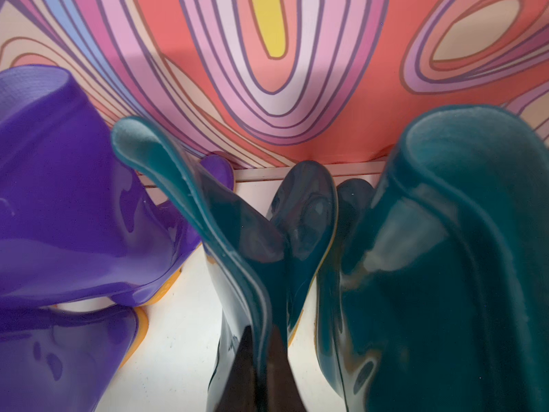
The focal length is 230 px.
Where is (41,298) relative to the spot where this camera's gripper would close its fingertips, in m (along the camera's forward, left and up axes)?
(0.073, 0.175, -0.016)

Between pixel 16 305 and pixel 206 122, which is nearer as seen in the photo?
pixel 16 305

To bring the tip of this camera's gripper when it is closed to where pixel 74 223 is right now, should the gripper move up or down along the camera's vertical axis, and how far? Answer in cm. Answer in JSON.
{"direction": "up", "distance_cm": 3.9}

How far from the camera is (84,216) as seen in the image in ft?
0.546

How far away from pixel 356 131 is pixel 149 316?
399 millimetres

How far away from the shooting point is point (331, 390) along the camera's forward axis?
285 millimetres

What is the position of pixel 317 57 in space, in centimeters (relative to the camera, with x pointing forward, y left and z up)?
(25.8, -4.7, 15.3)

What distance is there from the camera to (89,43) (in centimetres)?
23.3

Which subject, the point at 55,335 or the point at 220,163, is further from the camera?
the point at 220,163

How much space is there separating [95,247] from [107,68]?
20.2cm

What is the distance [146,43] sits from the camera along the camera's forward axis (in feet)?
0.778

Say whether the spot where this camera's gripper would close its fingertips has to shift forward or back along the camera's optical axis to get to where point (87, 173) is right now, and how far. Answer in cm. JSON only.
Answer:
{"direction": "forward", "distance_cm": 6.7}

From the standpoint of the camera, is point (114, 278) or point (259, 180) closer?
point (114, 278)

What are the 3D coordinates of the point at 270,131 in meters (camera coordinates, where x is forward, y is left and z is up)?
(0.349, 0.008, 0.106)

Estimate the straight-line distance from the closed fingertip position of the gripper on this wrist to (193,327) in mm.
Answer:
274

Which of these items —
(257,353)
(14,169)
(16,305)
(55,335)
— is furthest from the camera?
(55,335)

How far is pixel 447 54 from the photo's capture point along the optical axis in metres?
0.260

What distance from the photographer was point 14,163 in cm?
12.2

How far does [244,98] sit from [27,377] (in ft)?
1.046

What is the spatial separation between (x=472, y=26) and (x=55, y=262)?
41.2cm

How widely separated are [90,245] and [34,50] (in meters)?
0.227

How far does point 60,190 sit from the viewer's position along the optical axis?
14.7 centimetres

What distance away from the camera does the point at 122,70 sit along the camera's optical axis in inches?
10.30

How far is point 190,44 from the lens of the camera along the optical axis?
240 millimetres

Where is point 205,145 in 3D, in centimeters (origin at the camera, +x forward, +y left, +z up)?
(37.3, 11.5, 9.3)

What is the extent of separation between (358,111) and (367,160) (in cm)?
10.4

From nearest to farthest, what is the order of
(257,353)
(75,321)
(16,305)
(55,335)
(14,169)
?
(257,353) < (14,169) < (16,305) < (55,335) < (75,321)
